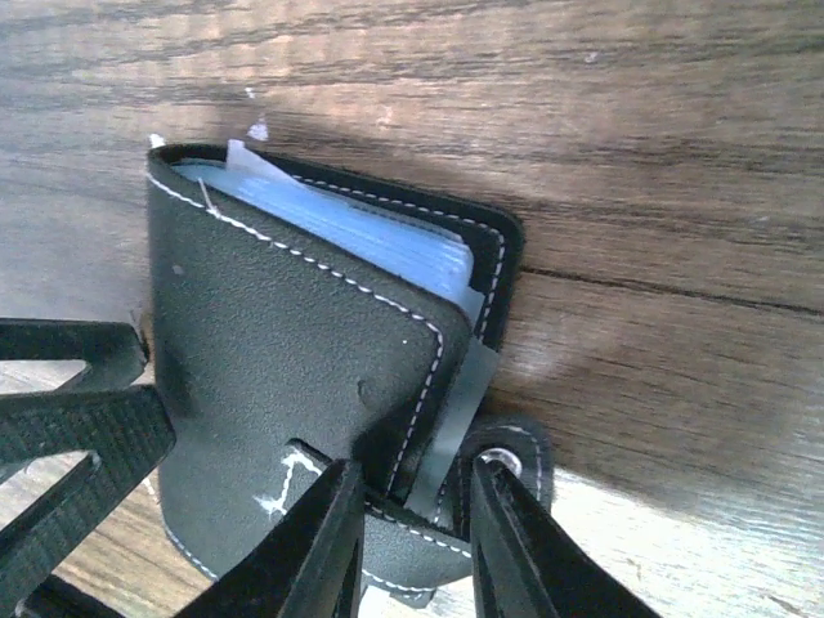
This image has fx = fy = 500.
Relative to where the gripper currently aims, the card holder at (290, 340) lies 24 mm left and 27 mm up.
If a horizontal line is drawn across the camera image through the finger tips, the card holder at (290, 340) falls above it.
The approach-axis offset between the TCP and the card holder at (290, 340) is 9 mm.
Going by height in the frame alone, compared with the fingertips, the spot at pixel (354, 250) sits higher.
